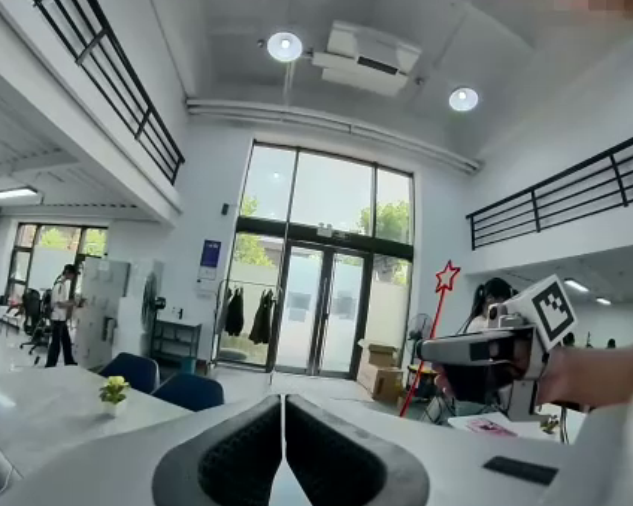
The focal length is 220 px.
In camera coordinates, the spot at pixel (x=187, y=329) has a depth of 3.35 meters.
The distance between the camera and the spot at pixel (x=426, y=299) comes out to 4.57 meters.
Between the spot at pixel (x=438, y=161) and the spot at pixel (x=111, y=220), the one that lies farther from the camera is the spot at pixel (x=438, y=161).
Between the spot at pixel (x=229, y=235) and the spot at pixel (x=330, y=199), the one more in the foreground is the spot at pixel (x=229, y=235).
The distance separating the spot at pixel (x=330, y=199) and the spot at pixel (x=187, y=329) is roughly 3.91 meters.
The z-distance from the camera to the spot at pixel (x=402, y=366) is 4.33 meters.
